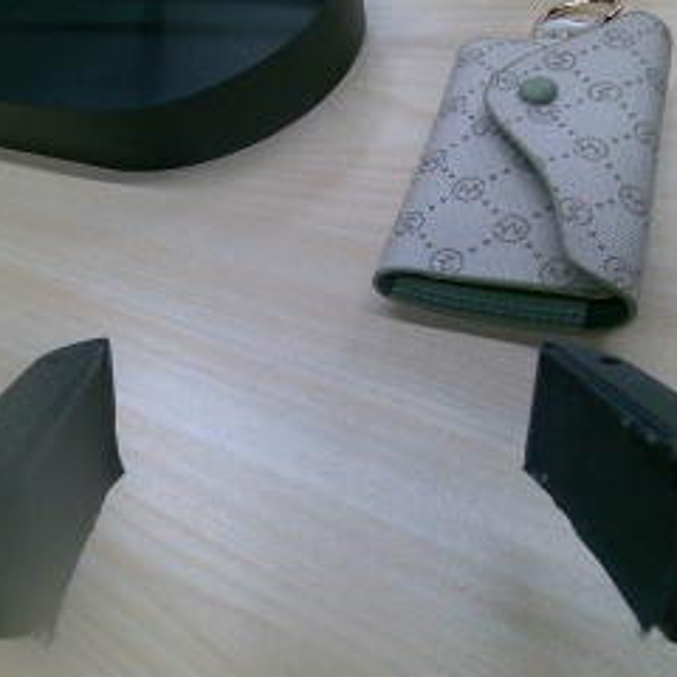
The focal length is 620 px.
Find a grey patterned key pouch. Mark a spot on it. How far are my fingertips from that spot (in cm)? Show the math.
Where the fingertips would meet: pixel (315, 373), depth ≈ 11.2 cm
Grey patterned key pouch: pixel (514, 249), depth ≈ 15.5 cm
Forward = object depth - fingertip depth = 15.5 - 11.2 = 4.3 cm
Right of the fingertips ≈ 5.4 cm
Down from the fingertips ≈ -2.9 cm
Straight-line distance = sqrt(forward^2 + right^2 + down^2) = sqrt(4.3^2 + 5.4^2 + (-2.9)^2) = 7.5 cm
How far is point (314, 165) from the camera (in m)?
0.221
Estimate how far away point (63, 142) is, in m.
0.251
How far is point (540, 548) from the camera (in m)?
0.135
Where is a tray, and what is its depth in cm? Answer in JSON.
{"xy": [108, 83], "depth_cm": 28.6}
